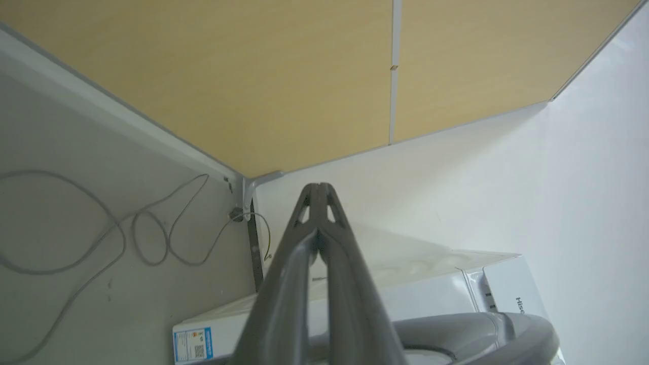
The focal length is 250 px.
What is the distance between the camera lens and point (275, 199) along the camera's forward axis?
126.2 centimetres

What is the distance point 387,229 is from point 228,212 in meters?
0.696

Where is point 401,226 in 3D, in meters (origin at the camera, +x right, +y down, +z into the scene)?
(0.340, 0.216, 1.064)

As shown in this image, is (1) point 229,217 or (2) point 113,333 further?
(1) point 229,217

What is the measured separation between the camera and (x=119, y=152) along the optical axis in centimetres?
67.1

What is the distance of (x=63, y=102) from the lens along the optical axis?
0.559 m

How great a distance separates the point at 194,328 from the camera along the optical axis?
2.044 feet

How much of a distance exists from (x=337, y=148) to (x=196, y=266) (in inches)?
25.95

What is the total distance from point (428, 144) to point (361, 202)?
0.397 metres

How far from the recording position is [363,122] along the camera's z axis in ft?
2.849

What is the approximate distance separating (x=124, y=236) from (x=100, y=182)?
147mm

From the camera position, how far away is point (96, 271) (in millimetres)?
525

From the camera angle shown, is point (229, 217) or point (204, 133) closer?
point (204, 133)

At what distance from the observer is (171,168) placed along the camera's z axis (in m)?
0.843

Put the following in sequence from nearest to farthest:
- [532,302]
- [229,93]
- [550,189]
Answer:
[532,302] < [229,93] < [550,189]

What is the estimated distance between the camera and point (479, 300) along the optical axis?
482 millimetres

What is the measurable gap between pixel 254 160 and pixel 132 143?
1.309 ft

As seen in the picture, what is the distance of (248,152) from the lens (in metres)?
0.933

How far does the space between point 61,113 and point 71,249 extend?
31.5 centimetres

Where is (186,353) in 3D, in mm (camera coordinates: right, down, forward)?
(-338, 442, 602)

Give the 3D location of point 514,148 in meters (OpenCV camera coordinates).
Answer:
(0.794, -0.113, 1.006)

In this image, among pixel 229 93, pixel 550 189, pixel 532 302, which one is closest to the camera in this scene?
pixel 532 302
